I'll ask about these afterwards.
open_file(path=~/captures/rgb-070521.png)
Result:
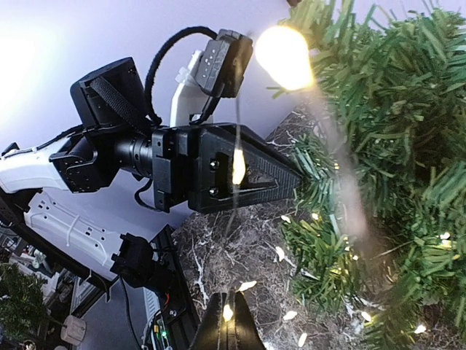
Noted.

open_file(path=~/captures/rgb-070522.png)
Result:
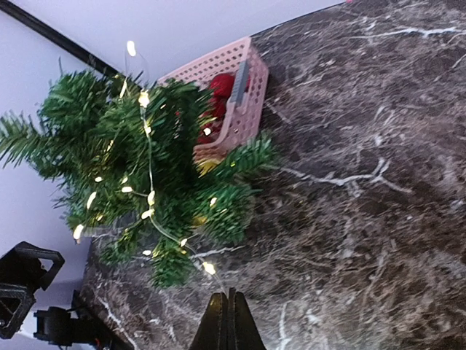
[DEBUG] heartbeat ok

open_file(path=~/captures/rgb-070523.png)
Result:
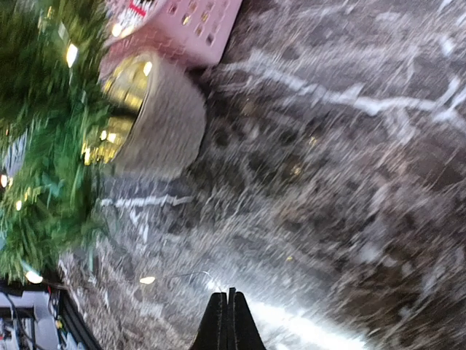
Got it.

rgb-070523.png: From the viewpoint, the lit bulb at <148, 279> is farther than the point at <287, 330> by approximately 8.7cm.
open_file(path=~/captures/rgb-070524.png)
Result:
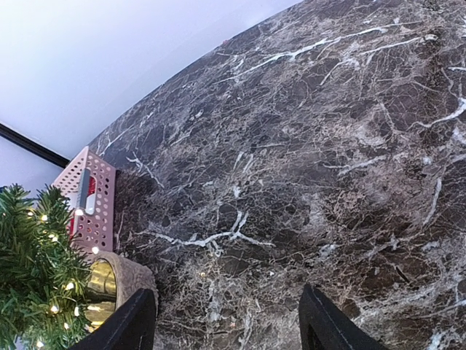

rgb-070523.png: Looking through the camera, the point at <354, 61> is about 13.7cm away.
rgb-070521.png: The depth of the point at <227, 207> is 19.2cm.
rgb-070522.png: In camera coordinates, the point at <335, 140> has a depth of 29.6cm.
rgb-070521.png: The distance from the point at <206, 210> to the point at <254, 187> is 4.3cm.
